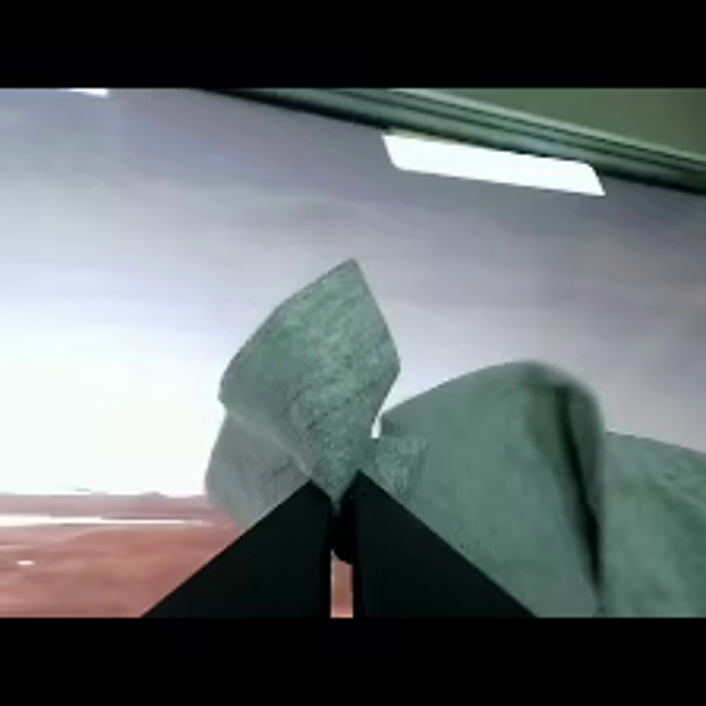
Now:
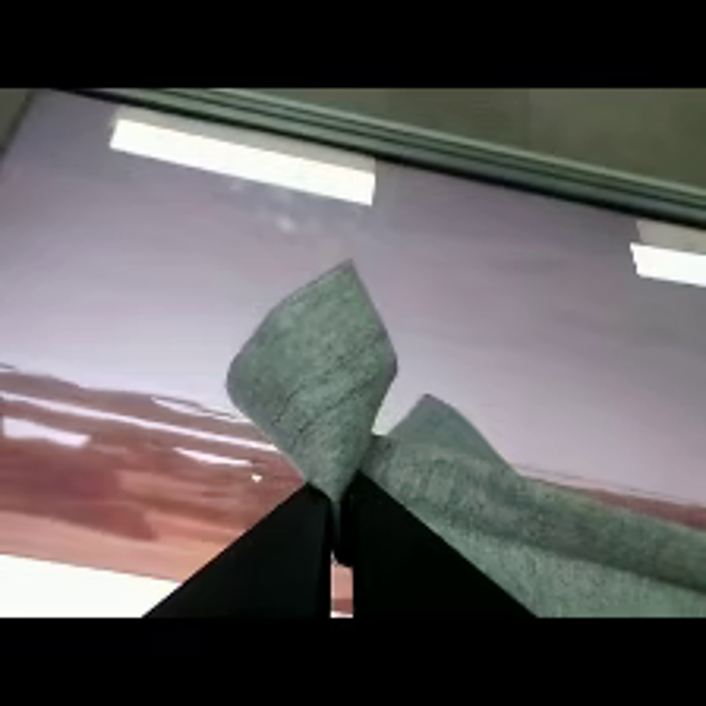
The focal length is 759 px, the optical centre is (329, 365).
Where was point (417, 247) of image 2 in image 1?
[149, 208]
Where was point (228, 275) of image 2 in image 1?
out of view
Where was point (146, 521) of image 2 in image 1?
out of view
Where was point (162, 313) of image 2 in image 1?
out of view
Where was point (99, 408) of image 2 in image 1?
out of view
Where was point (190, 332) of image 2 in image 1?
out of view
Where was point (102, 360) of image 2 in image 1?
out of view
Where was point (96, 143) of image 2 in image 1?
out of view
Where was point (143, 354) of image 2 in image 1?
out of view
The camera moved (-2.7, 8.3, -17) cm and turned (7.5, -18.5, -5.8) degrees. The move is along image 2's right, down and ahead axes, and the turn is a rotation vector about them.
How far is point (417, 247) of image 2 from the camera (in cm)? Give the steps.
Same point in image 1: (149, 208)
Lens distortion: small
Without the rotation = (149, 208) rotated by (-7.5, 18.5, 5.8) degrees = (410, 308)
Shift in y = 308 - 247 = 61 px
Pixels from centre = 308 - 365 = -57 px
Depth = (focal length * move down - pixels from centre * move ahead) / shift = (759 * 8.3 - (-57) * (-17)) / 61 = (6299.7 - 969) / 61 = 5330.7 / 61 = 87.4 cm
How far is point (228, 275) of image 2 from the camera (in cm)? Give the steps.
Same point in image 1: out of view, so can't triangulate
Estimated depth: about 82.9 cm
